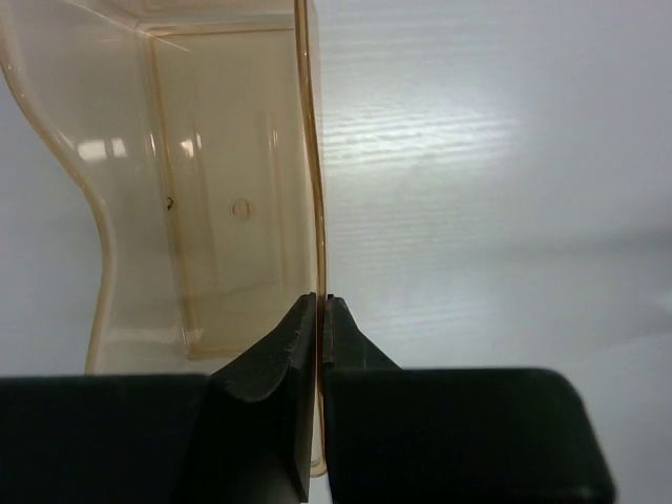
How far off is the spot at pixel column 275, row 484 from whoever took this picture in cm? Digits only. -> 7.0
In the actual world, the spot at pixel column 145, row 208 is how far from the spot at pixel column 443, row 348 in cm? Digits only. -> 16.1
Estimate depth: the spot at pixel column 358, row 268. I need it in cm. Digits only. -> 19.8
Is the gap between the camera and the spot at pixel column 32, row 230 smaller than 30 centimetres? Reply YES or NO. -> YES
